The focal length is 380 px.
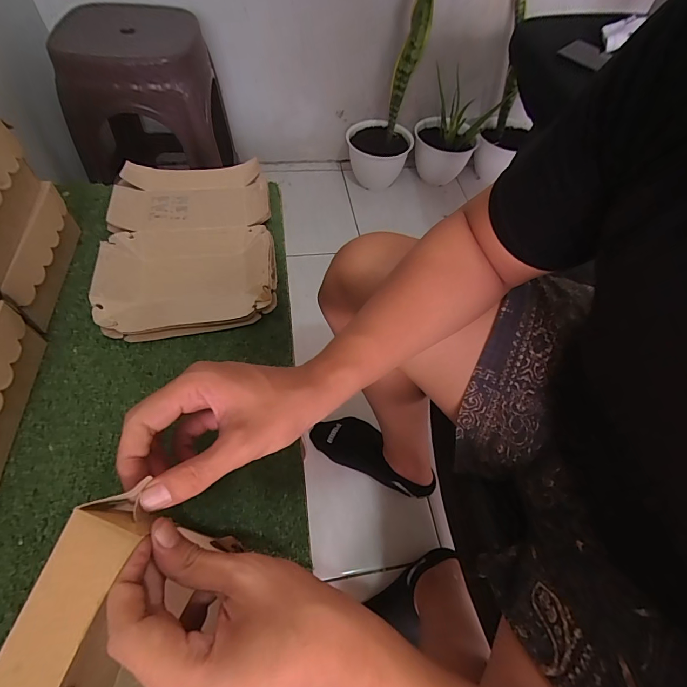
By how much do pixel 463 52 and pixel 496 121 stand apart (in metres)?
0.249

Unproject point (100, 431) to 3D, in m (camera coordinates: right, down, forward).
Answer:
(-0.244, 0.088, 0.385)

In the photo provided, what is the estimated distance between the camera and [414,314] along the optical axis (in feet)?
1.132

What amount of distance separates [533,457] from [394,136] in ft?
3.607

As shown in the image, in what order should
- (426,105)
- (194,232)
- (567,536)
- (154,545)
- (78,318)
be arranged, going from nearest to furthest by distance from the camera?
(154,545) → (567,536) → (78,318) → (194,232) → (426,105)

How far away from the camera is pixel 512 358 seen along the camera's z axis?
433 millimetres

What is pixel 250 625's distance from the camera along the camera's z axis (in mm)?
203

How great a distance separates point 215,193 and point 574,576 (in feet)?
2.107

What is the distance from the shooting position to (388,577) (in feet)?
2.290

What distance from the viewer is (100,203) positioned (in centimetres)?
55.4

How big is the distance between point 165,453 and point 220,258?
0.285 m

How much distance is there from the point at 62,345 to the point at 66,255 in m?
0.118

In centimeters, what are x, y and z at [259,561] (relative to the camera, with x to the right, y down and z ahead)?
(-5.1, 13.2, 23.1)

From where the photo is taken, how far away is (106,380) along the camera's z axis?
41.5 cm

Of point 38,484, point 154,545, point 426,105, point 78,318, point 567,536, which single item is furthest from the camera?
point 426,105

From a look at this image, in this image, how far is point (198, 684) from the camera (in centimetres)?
17.8

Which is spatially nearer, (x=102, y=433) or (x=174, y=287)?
(x=102, y=433)

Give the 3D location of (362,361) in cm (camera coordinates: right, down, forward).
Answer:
(1.5, 1.5, 31.4)

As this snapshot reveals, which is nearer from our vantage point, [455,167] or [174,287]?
[174,287]

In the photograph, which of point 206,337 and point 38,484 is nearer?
point 38,484

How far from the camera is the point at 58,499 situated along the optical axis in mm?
350

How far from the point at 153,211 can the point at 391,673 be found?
577mm

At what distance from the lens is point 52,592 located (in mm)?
197
